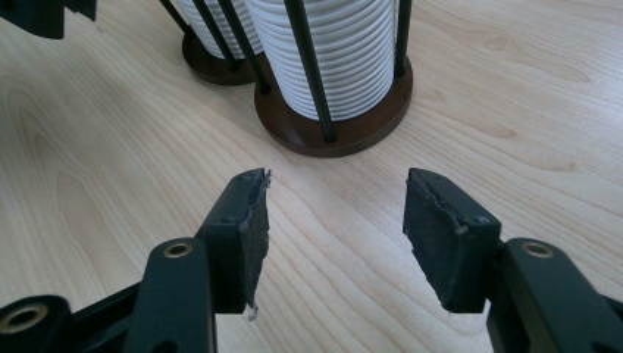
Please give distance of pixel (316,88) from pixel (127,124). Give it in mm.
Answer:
187 mm
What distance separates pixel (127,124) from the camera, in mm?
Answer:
258 mm
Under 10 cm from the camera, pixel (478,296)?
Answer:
yes
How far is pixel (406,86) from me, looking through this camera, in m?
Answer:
0.202 m
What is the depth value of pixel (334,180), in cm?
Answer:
19.6 cm
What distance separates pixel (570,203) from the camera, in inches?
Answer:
6.4 in
